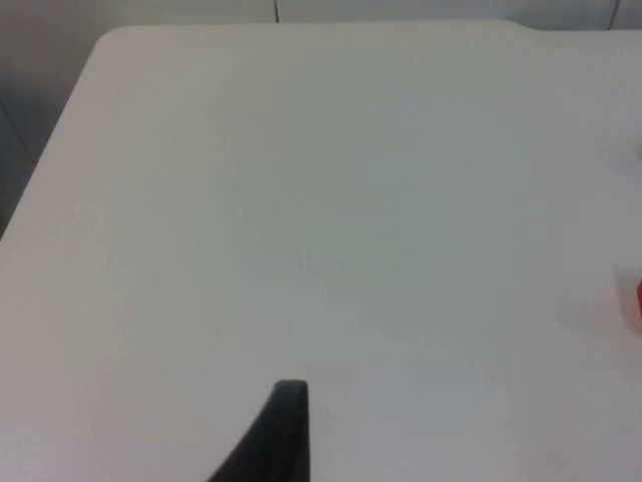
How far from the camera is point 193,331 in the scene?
46.7cm

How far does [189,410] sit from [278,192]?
0.220 metres

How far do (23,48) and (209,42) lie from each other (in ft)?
0.799

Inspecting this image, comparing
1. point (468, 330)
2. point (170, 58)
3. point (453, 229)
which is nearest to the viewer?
point (468, 330)

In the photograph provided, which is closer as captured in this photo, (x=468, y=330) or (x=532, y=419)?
(x=532, y=419)

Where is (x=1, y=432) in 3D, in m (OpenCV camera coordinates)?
(-0.218, 0.122, 0.418)

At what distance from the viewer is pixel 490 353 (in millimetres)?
449

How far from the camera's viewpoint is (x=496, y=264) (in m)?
0.501

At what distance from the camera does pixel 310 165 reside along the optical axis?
584 mm

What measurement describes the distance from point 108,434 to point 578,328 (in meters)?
0.342

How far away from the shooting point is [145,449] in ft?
1.339

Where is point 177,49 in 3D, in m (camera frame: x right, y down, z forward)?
(-0.171, -0.234, 0.717)

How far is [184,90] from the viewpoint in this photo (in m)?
0.666

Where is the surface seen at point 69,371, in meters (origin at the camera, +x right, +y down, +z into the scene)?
(-0.184, 0.086, 0.448)

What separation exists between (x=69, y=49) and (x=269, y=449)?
803mm

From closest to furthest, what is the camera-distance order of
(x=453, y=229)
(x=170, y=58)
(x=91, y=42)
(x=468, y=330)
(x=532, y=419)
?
(x=532, y=419) → (x=468, y=330) → (x=453, y=229) → (x=170, y=58) → (x=91, y=42)

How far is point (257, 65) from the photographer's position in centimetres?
69.2

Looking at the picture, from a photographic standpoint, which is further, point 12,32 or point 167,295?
point 12,32

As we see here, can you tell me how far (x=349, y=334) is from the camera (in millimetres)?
462

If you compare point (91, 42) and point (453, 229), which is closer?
point (453, 229)

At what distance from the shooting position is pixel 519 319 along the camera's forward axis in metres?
0.467

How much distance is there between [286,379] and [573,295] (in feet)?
0.756

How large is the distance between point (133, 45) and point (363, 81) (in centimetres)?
27.8
